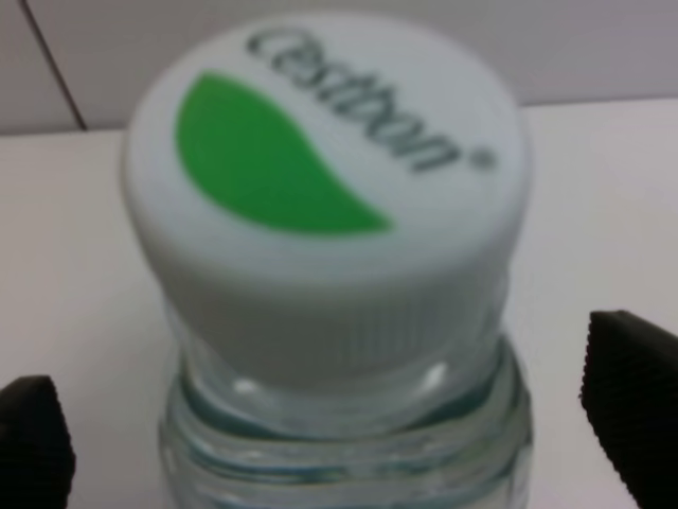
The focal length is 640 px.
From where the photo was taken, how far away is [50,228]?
10.92 inches

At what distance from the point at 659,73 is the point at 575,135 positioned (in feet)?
0.169

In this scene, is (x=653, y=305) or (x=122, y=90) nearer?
(x=653, y=305)

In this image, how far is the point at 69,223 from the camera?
28.0 centimetres

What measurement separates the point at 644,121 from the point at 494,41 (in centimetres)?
7.9

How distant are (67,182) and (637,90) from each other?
0.890ft

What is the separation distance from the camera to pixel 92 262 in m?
0.267

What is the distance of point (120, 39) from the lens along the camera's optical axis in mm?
288

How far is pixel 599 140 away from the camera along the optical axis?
0.290 meters

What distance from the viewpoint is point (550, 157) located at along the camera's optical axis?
0.929 feet

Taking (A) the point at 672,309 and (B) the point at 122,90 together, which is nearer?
(A) the point at 672,309

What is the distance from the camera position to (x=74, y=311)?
0.251 metres

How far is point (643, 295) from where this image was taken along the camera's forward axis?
0.235 meters

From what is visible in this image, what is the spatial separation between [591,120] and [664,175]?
0.044 m

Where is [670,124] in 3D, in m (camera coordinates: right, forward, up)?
(0.154, 0.297, 0.062)

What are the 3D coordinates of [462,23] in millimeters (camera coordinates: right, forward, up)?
(57, 288, 105)

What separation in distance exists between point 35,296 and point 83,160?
8.0 cm

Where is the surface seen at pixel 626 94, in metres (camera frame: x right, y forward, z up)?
(0.140, 0.310, 0.079)

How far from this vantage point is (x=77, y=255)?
0.883ft

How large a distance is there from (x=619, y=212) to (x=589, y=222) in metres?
0.014
